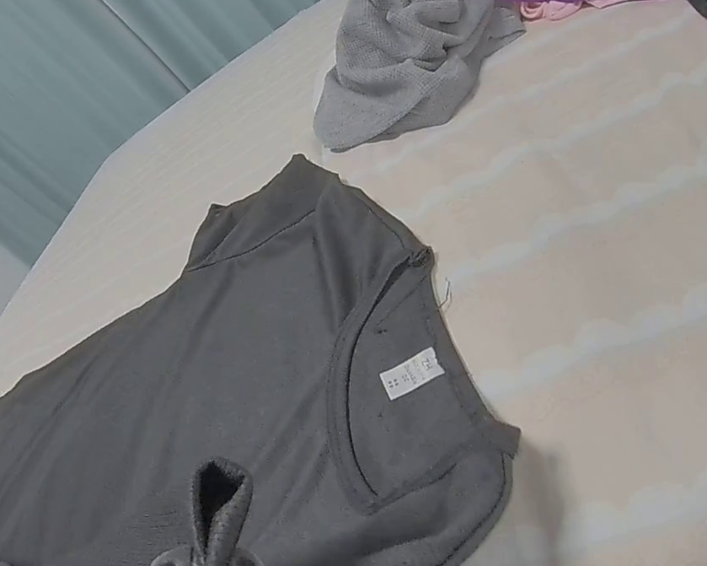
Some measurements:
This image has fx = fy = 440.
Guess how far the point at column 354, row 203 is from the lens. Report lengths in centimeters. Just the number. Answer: 33.5
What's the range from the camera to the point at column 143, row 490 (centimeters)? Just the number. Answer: 25.3
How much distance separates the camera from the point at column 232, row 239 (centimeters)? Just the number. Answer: 40.1
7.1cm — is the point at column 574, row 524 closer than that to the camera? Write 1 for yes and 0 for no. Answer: 0
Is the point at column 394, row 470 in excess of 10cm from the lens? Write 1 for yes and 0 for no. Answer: 1
